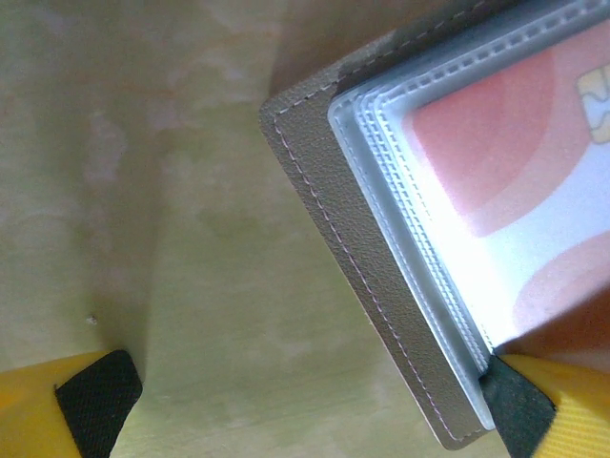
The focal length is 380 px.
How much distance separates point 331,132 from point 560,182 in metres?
0.048

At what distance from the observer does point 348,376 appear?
0.319ft

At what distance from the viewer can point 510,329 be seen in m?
0.088

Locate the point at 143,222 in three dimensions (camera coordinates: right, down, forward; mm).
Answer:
(-35, -1, 81)

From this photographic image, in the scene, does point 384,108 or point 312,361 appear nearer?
point 384,108

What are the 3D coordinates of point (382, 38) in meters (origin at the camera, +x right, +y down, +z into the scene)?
(0.015, -0.037, 0.073)

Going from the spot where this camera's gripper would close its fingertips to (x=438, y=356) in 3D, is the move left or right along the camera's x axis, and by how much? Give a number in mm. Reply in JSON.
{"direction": "right", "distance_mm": 34}

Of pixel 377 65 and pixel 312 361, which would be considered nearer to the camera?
pixel 377 65

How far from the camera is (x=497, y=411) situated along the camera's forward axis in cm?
8.8

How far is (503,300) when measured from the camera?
0.280 ft

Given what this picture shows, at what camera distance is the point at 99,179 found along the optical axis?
0.077 metres

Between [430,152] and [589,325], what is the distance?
0.180 feet

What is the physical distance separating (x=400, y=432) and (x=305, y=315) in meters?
0.047

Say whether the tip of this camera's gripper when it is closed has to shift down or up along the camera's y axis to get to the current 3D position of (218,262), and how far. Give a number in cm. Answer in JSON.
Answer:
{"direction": "up", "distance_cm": 2.2}

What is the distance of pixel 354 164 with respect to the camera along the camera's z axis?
0.079m

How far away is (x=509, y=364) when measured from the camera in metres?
0.083

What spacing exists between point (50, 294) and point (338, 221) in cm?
6.7

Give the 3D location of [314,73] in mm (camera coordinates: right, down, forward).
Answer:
(2, -31, 74)

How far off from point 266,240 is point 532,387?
6.3cm

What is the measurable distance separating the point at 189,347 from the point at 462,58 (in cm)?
8.7

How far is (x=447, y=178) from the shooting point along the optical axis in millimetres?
78

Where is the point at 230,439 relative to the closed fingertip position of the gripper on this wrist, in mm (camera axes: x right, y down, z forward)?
(-21, 27, 5)

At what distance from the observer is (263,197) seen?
81 millimetres

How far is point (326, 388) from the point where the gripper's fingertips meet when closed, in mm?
13
